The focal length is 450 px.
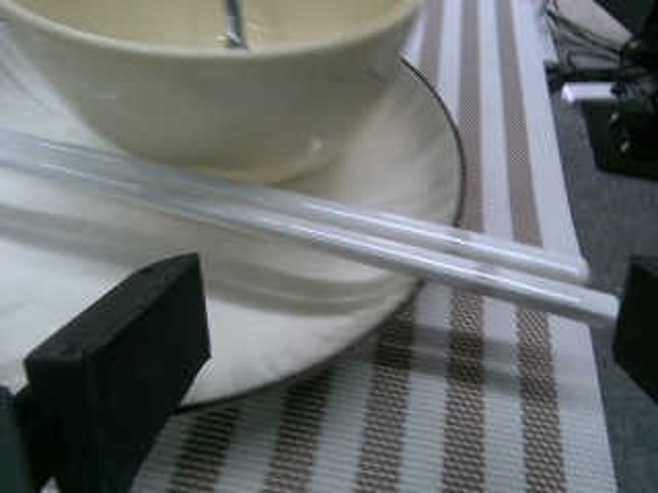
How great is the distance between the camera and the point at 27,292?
13.4 centimetres

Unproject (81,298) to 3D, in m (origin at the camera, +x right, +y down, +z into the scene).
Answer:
(-0.071, 0.015, 0.134)

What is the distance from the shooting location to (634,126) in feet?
3.73

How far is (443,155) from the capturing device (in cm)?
15.1

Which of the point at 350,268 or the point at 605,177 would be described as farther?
the point at 605,177

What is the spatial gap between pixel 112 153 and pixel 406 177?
0.309 ft

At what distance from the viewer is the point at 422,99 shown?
166 mm

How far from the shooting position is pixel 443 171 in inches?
5.80

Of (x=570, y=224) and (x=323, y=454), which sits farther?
(x=570, y=224)

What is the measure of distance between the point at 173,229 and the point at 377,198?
0.230 feet

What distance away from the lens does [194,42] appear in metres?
0.19

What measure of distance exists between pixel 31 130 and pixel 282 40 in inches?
3.88

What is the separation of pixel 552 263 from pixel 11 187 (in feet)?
0.56

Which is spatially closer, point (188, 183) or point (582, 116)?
point (188, 183)

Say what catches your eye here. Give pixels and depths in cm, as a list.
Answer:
- white chopsticks (367, 231): 11.9 cm
- bowl (212, 85): 10.0 cm

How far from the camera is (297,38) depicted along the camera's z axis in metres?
0.18

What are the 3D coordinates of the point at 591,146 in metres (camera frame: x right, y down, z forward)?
(0.708, -0.270, 1.144)

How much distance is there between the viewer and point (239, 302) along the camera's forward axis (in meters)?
0.14
